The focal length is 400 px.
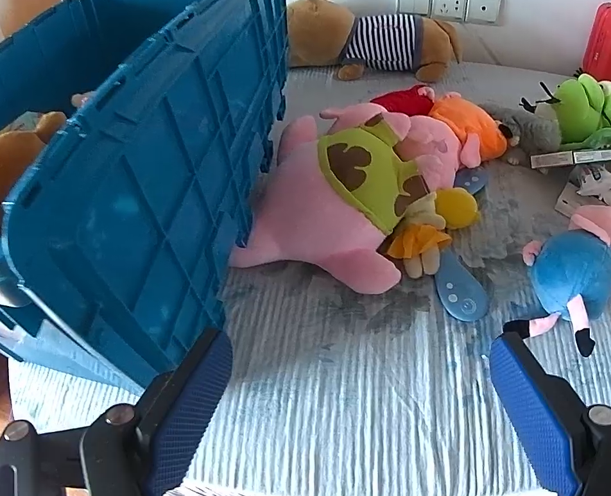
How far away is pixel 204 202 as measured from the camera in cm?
29.7

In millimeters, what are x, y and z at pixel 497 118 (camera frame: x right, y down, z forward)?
(304, -208, 554)

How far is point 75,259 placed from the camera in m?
0.164

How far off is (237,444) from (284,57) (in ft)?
1.648

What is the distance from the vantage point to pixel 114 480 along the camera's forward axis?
0.200 ft

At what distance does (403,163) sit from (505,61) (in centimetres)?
67.8

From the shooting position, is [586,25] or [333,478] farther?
[586,25]

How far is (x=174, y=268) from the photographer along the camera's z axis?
10.28 inches

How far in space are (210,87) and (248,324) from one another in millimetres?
259

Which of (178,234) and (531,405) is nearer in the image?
(531,405)

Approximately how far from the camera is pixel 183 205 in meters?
0.263

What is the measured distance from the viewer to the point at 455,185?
0.524 m

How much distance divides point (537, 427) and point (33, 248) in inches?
7.52

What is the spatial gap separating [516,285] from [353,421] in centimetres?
25.4

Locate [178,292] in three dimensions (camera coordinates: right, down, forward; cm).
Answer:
(-9.0, 3.2, 26.9)

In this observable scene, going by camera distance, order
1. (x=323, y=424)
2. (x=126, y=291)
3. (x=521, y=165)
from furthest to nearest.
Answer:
(x=521, y=165), (x=323, y=424), (x=126, y=291)

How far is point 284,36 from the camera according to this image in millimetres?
541

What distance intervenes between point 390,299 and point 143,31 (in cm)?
59.8

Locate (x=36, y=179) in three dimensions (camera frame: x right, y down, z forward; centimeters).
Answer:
(-12.2, -2.8, 14.5)

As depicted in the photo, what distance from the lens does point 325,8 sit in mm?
694

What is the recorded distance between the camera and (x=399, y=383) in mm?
376

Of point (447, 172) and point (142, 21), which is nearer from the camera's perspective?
point (447, 172)

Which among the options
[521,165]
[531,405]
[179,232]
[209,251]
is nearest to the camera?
[531,405]
